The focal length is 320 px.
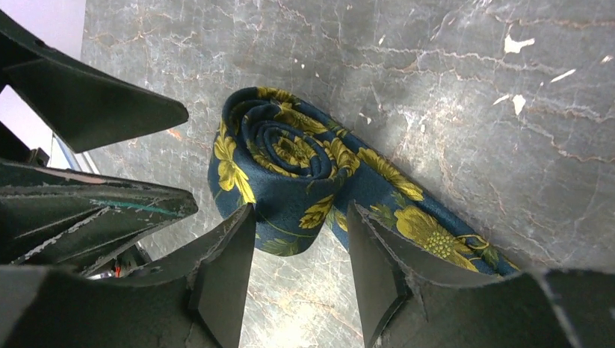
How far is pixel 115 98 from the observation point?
18.8 cm

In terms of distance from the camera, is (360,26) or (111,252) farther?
(360,26)

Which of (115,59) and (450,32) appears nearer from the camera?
(450,32)

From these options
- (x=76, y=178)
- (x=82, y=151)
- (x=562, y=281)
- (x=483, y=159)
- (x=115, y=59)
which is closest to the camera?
(x=562, y=281)

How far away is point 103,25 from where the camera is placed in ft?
1.325

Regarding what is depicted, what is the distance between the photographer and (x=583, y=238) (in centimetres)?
13.0

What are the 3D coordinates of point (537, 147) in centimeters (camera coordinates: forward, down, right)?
(13.7, -1.1, 9.8)

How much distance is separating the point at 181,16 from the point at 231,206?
21.9cm

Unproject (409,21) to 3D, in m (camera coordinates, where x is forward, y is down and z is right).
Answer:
(0.165, -0.078, 0.052)

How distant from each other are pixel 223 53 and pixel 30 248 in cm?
18.9

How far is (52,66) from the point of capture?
0.548 feet

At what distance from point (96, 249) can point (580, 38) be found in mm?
222

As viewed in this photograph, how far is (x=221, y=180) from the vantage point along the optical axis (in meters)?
0.169

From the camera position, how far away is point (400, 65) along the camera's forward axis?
0.171 metres

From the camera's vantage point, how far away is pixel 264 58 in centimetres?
23.2

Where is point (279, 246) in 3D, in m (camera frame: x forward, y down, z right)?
(0.160, 0.036, -0.014)

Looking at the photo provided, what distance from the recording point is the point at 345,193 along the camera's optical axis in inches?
7.26

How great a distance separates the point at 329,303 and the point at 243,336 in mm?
110

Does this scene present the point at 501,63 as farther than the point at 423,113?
No

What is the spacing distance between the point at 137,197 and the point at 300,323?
156 millimetres

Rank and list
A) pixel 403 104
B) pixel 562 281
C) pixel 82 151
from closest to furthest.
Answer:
pixel 562 281, pixel 403 104, pixel 82 151

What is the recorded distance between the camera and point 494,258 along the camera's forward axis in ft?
0.478

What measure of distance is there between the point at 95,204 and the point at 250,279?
0.160 m
